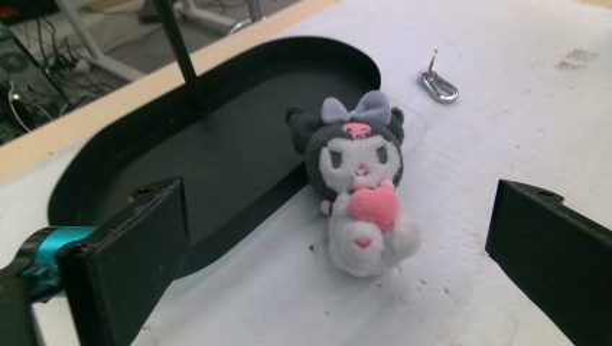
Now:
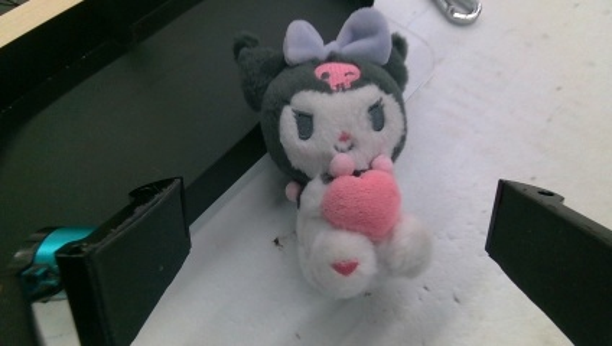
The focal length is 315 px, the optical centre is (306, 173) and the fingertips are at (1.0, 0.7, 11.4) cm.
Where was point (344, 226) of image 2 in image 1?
[362, 218]
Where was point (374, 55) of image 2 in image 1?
[380, 119]
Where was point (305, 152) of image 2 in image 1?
[336, 175]
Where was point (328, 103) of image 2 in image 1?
[351, 145]
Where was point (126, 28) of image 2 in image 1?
[203, 101]
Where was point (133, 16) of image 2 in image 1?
[209, 94]
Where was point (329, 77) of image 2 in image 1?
[351, 130]
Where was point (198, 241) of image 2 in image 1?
[254, 247]
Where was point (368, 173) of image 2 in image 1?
[377, 188]
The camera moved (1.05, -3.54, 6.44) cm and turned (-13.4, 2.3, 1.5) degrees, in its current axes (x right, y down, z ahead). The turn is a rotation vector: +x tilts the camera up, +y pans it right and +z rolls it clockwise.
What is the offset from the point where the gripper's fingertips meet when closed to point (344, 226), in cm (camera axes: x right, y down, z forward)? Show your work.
Same point in image 1: (362, 218)
Lens distortion: small
With the camera's turn undone = (362, 218) rotated by (13.4, -2.3, -1.5) degrees = (349, 143)
Disparity in y = 143 - 226 = -83 px
Pixels from centre = 143 - 173 = -30 px
Depth = (focal length * move down - pixels from centre * move ahead) / disparity = (315 * (-3.54) - (-30) * 6.44) / (-83) = (-1115.1 - (-193.2)) / (-83) = -921.9 / (-83) = 11.1 cm
Right of the camera = (x - centre x) * depth / focal length = (344 - 306) * 11.1 / 315 = 1.3 cm
Down from the camera = (y - centre y) * depth / focal length = (226 - 173) * 11.1 / 315 = 1.9 cm
From the fingertips = (right, down, depth) - fingertips = (1.3, 1.9, 11.1) - (1.0, 0.7, 11.4) = (0.3, 1.2, -0.3) cm
Between the fingers? maybe
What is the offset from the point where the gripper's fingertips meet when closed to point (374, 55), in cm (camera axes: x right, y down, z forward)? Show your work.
Same point in image 1: (380, 119)
Lens distortion: small
With the camera's turn undone = (380, 119) rotated by (13.4, -2.3, -1.5) degrees = (369, 37)
Disparity in y = 37 - 55 = -18 px
Pixels from centre = 37 - 173 = -136 px
Depth = (focal length * move down - pixels from centre * move ahead) / disparity = (315 * (-3.54) - (-136) * 6.44) / (-18) = (-1115.1 - (-875.84)) / (-18) = -239.26 / (-18) = 13.3 cm
Right of the camera = (x - centre x) * depth / focal length = (374 - 306) * 13.3 / 315 = 2.9 cm
Down from the camera = (y - centre y) * depth / focal length = (55 - 173) * 13.3 / 315 = -5.0 cm
From the fingertips = (right, down, depth) - fingertips = (2.9, -5.0, 13.3) - (1.0, 0.7, 11.4) = (1.9, -5.7, 1.9) cm
Between the fingers? no
